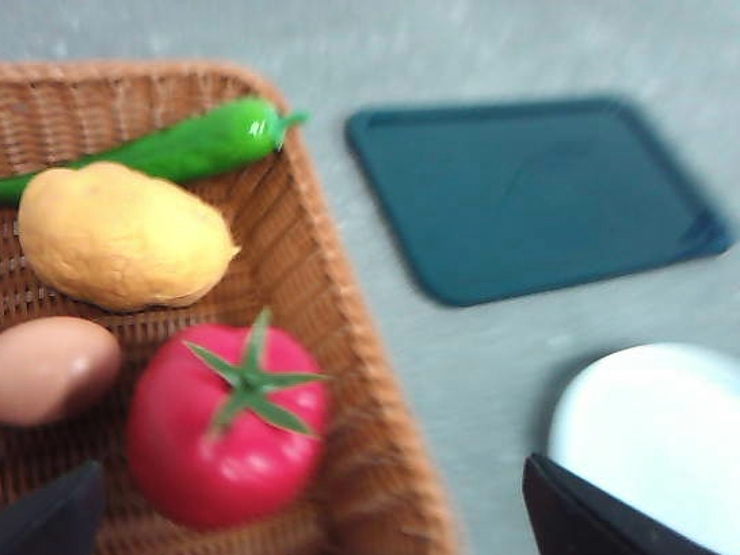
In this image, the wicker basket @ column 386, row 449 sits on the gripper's right.
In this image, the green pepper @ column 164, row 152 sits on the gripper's left.
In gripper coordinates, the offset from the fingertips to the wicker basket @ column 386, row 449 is 2.8 cm right, 6.6 cm down and 11.5 cm forward.
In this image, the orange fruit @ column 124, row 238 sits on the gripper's left.
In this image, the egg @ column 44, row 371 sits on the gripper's left.
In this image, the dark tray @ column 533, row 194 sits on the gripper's right.
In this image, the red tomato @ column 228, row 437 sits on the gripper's left.
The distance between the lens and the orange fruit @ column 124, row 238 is 26.7 cm.
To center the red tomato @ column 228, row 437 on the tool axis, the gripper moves 3.3 cm left and 4.4 cm down.
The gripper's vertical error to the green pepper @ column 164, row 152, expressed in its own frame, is 4.4 cm up.
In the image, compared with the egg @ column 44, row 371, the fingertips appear lower.
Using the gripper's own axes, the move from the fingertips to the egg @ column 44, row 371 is 11.1 cm left, 3.4 cm down and 12.3 cm forward.
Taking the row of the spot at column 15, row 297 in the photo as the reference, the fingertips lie below it.
